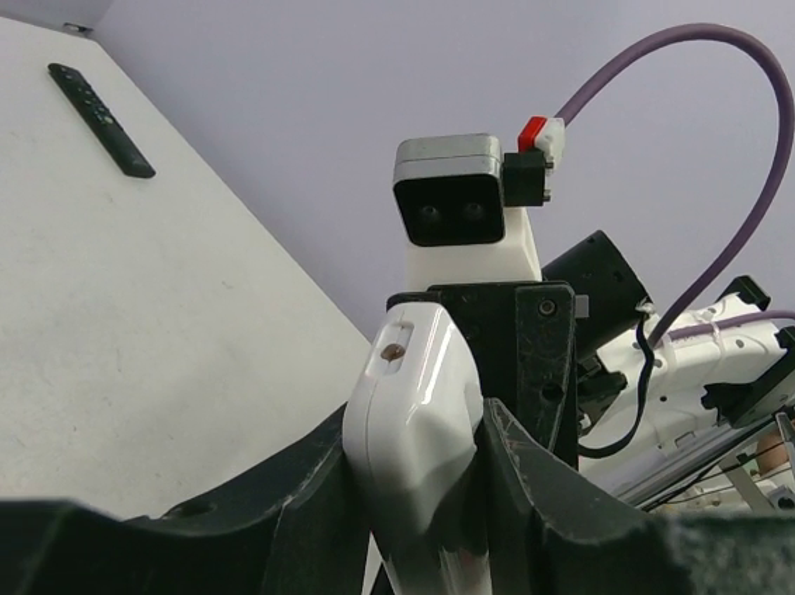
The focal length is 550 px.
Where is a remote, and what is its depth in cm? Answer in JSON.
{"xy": [94, 112], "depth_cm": 61.6}
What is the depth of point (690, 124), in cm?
71.3
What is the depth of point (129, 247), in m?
0.54
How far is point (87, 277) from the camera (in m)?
0.47
